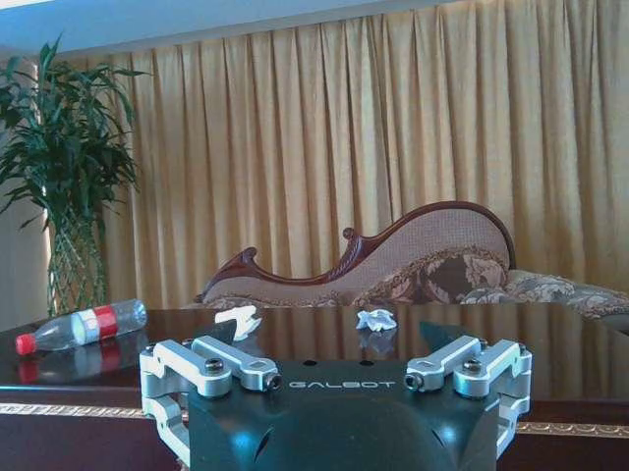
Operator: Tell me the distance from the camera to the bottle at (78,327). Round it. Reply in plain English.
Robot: It's 0.7 metres away.
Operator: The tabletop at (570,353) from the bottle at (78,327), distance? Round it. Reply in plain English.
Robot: About 0.8 metres apart.
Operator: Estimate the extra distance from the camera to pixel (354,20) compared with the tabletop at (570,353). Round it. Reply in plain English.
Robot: It's 2.0 metres farther away.
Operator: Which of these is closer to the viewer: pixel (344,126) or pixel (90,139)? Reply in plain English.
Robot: Going with pixel (90,139).
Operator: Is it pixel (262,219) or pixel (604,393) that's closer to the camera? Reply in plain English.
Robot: The nearer one is pixel (604,393).
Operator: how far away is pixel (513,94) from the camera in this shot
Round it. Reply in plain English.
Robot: The depth is 2.4 metres.
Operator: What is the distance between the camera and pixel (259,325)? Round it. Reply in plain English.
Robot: Pixel (259,325) sits about 0.7 metres away.
